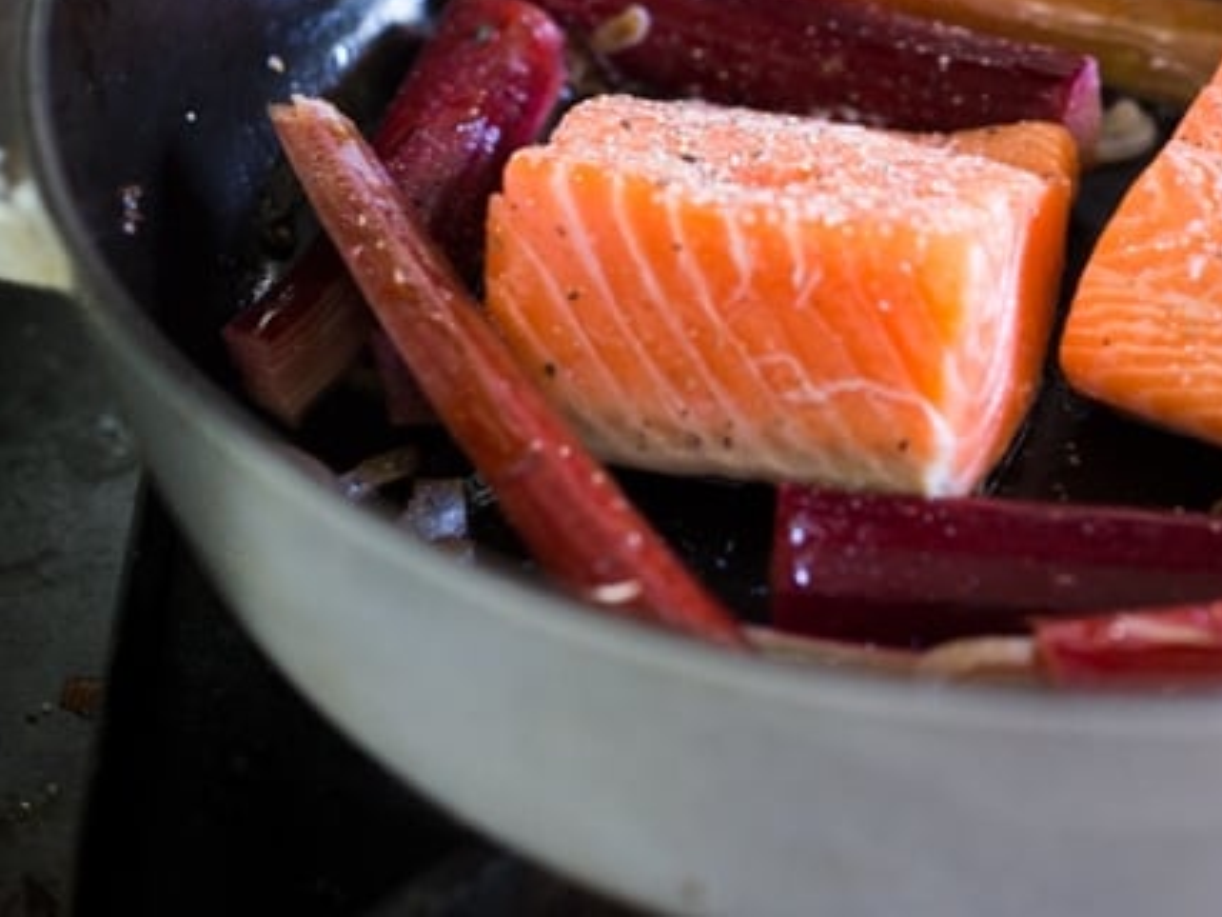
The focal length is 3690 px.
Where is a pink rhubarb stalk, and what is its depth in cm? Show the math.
Pixel: (489, 389)
Opposite edges: (278, 109), (712, 641)
Apparent span = √((712 - 278)² + (641 - 109)²) = 687 px
Actual span ≈ 7.8 cm
Distance from the camera = focal length · actual span / apparent span = 3690 · 7.8 / 687 = 41.9 cm
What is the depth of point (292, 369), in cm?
44.6
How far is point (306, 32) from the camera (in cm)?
50.0
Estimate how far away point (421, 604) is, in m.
0.356
